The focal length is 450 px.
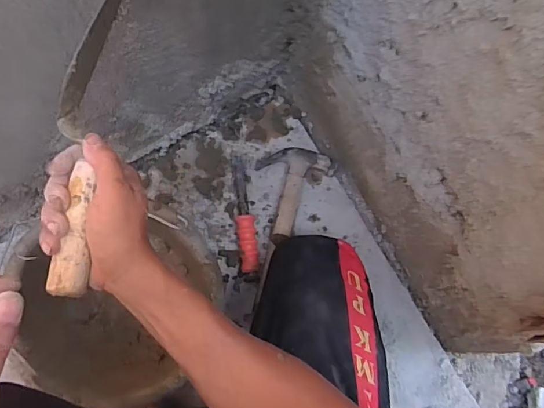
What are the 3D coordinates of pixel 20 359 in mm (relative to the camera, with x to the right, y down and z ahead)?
(-285, 176, 489)

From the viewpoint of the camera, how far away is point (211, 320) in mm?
376

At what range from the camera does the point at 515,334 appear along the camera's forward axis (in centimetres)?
55.8

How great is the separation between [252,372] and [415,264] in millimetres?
413

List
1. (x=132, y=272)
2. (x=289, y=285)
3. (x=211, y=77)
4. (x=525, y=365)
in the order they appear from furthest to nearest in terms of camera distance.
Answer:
1. (x=525, y=365)
2. (x=211, y=77)
3. (x=289, y=285)
4. (x=132, y=272)

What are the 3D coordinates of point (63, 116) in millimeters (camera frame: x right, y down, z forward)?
(-175, -73, 368)

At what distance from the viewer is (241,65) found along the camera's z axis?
0.682 metres

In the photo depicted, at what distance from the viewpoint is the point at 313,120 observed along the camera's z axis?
2.556ft

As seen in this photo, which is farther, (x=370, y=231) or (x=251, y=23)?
(x=370, y=231)

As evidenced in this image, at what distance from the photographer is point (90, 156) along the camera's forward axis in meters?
0.364

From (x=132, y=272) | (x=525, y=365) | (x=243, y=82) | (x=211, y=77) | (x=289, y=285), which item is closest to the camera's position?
(x=132, y=272)

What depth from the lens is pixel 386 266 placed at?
2.426 feet

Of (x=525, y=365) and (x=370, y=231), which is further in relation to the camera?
(x=525, y=365)

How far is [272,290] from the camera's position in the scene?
22.60 inches

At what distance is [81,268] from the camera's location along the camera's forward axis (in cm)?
36.6

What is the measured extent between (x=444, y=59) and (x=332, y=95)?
241mm

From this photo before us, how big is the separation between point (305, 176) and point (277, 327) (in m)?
0.286

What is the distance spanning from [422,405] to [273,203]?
15.21 inches

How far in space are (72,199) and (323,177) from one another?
0.470 metres

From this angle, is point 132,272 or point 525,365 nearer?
point 132,272

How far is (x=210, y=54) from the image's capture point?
24.05 inches

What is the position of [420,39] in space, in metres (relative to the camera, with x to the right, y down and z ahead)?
(0.151, -0.169, 0.476)

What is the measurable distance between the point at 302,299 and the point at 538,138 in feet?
0.973
